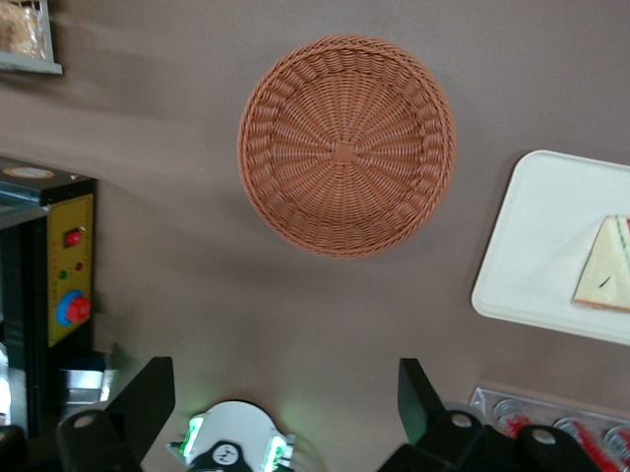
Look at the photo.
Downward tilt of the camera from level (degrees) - 73°
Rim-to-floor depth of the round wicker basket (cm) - 5 cm
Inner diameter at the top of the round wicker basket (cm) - 27 cm
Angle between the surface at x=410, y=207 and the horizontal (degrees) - 52°
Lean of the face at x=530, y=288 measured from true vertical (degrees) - 90°
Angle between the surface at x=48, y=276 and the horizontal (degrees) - 85°
